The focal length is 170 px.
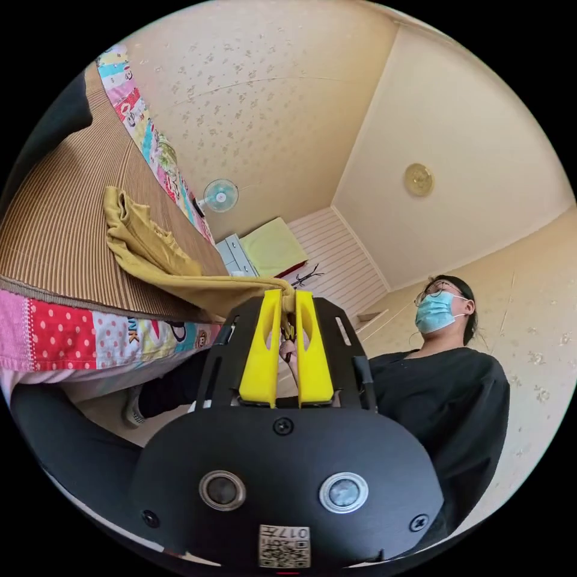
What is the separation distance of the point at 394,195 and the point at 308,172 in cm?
124.2

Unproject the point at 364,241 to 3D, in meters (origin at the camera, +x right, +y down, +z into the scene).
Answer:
(1.377, -0.998, 2.957)

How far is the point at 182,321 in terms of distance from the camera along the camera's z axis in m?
0.417

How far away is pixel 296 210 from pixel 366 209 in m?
1.218

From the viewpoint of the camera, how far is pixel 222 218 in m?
2.081

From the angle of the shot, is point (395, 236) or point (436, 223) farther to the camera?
point (395, 236)

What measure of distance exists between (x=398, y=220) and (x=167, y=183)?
8.687 ft

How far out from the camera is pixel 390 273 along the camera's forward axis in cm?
272.9

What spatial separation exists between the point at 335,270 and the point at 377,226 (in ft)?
3.468

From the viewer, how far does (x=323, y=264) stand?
2940mm

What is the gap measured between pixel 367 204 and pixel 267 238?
173.3 centimetres

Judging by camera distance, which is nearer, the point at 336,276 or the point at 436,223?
the point at 436,223

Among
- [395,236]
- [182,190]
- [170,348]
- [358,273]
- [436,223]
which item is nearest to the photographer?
[170,348]

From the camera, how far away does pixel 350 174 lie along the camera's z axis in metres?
2.283

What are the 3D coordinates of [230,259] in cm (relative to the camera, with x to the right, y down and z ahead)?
(-89.4, -50.0, 236.9)

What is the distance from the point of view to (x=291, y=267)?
2.609 m

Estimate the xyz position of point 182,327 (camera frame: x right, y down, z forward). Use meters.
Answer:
(-0.302, 0.093, 0.409)

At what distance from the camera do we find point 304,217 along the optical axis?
10.115ft

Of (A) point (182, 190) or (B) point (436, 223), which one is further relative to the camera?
(B) point (436, 223)

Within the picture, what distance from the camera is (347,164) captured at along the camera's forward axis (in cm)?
219.9

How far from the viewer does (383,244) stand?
2.547 m

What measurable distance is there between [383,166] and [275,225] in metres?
1.869

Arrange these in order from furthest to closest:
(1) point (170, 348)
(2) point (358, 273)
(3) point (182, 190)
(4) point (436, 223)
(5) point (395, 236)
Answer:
(2) point (358, 273) → (5) point (395, 236) → (4) point (436, 223) → (3) point (182, 190) → (1) point (170, 348)
